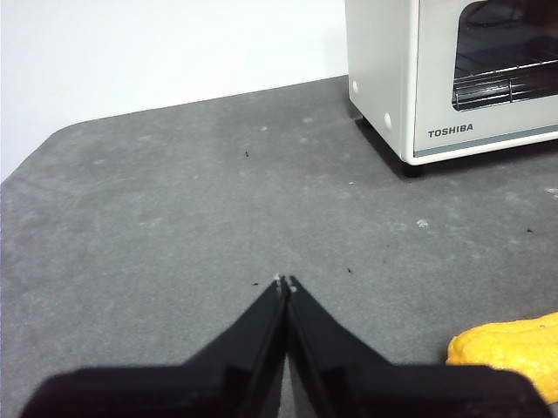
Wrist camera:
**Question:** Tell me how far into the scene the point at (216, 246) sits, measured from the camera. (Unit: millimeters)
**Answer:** 354 mm.

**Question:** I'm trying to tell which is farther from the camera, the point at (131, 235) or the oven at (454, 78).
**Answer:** The point at (131, 235).

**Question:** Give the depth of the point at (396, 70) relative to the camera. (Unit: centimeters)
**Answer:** 34.9 cm.

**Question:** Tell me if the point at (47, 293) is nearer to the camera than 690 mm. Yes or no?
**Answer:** Yes.

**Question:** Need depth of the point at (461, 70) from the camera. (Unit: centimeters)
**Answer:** 33.0 cm.

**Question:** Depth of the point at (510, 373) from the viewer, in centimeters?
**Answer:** 5.6 cm.

